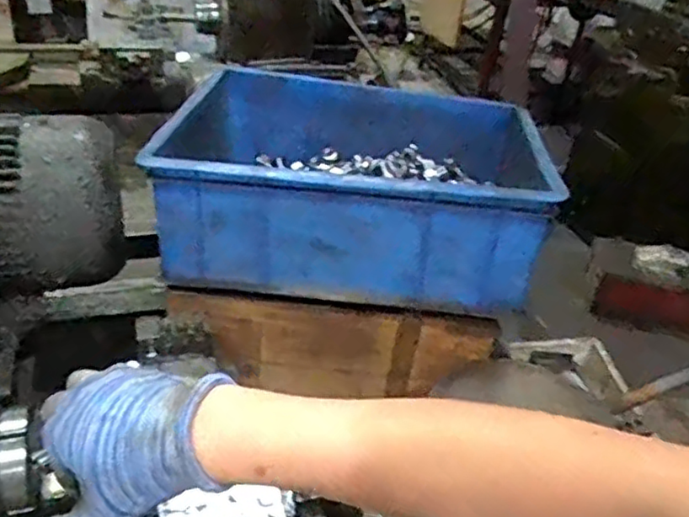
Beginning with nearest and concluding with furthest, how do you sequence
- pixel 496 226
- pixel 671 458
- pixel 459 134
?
pixel 671 458, pixel 496 226, pixel 459 134

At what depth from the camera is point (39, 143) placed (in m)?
0.669

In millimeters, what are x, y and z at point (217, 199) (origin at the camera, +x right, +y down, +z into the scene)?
(-120, -56, 621)

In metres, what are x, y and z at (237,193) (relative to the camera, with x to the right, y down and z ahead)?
(-0.101, -0.061, 0.615)

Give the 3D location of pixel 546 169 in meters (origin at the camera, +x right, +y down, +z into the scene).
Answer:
(0.202, -0.089, 0.654)

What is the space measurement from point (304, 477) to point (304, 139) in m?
0.602

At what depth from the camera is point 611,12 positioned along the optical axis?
8.248 ft

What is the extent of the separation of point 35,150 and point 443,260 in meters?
0.428

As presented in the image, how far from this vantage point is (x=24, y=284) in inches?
26.73

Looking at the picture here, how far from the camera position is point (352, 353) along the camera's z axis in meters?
0.735

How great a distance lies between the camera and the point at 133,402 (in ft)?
1.170

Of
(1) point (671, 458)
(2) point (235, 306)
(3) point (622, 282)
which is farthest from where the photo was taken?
(3) point (622, 282)

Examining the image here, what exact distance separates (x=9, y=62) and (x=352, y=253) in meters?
0.948

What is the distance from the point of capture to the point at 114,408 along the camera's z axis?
35.4cm

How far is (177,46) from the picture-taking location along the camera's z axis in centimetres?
137.7

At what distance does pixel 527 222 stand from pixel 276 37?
0.888 meters

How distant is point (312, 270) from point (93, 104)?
83.4cm

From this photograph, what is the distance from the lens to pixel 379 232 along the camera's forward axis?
632mm

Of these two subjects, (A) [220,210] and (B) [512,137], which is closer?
(A) [220,210]

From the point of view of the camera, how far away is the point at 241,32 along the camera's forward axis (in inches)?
52.35

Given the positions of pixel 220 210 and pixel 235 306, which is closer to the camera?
pixel 220 210

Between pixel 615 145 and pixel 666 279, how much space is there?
54.7 centimetres
